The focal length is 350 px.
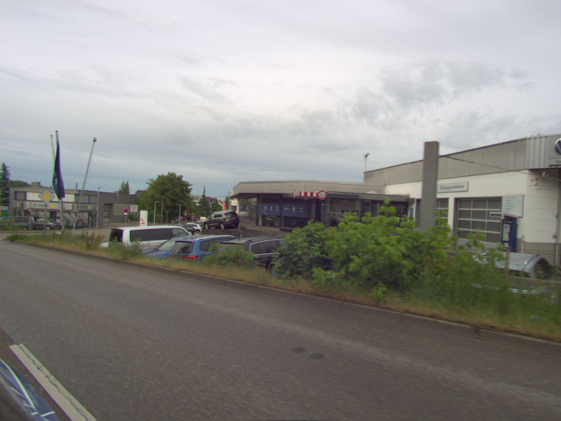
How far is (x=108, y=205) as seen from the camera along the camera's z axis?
69.9 meters

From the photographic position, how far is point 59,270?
9.58 m

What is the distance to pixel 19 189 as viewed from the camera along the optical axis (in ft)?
196

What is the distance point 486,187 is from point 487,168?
93 cm

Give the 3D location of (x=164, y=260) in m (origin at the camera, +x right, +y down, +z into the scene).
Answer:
(-3.24, 1.38, 10.05)

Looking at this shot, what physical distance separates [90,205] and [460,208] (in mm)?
60168

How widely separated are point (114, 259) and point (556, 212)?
1847 cm

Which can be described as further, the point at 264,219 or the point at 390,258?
the point at 264,219

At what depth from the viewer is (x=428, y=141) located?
6.59 m

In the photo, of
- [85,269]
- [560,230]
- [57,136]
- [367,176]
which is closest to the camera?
[85,269]

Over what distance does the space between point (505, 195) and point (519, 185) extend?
2.63 feet

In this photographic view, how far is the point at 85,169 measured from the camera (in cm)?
2441

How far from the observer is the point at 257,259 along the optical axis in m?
9.46

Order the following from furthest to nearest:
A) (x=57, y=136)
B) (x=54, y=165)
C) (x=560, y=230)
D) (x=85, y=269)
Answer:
(x=54, y=165), (x=57, y=136), (x=560, y=230), (x=85, y=269)

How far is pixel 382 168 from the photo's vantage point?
28.8 meters

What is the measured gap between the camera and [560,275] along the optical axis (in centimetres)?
444

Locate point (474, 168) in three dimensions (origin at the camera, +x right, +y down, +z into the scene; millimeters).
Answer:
(10392, -2192, 18260)

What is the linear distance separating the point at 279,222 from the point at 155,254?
22838mm

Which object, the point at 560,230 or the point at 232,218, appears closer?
the point at 560,230

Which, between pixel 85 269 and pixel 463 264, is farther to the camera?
pixel 85 269

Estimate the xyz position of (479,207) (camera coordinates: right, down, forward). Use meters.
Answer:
(10.64, -0.16, 18.16)

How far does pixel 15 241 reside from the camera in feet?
70.7

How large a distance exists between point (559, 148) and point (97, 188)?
183 feet
